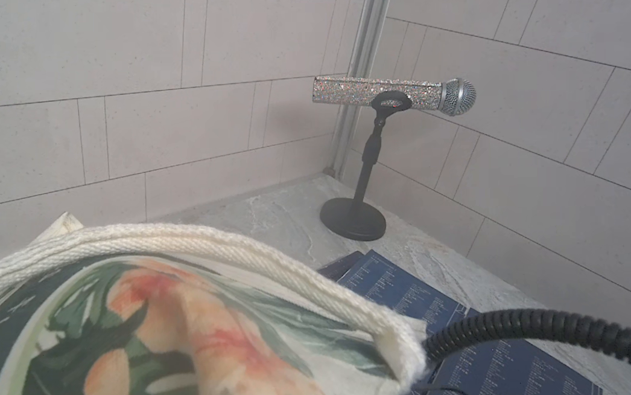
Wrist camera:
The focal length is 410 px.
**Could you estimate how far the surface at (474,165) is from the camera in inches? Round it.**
30

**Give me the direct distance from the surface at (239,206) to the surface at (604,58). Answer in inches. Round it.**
22

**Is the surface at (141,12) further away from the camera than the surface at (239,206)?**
no

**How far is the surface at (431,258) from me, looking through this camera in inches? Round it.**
29

